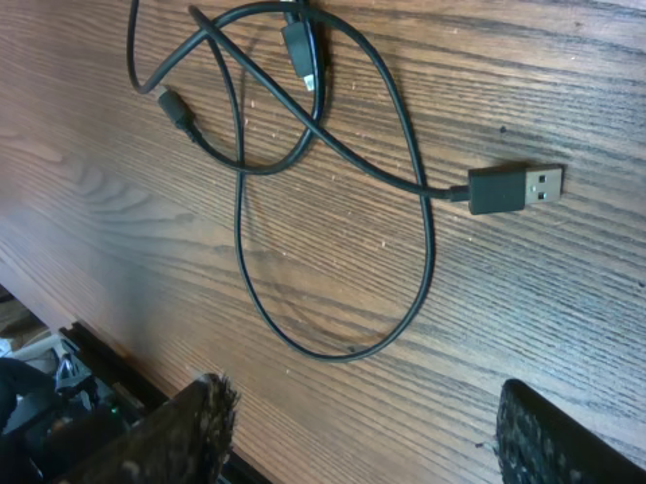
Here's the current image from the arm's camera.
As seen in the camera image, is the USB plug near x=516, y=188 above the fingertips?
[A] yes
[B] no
[A] yes
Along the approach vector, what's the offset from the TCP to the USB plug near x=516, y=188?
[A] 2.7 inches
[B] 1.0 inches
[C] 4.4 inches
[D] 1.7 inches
[A] 2.7 inches
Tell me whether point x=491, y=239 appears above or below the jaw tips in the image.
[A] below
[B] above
[B] above
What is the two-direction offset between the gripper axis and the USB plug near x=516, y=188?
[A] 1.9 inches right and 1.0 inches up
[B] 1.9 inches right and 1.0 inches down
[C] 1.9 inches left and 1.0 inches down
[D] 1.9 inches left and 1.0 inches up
[A] 1.9 inches right and 1.0 inches up
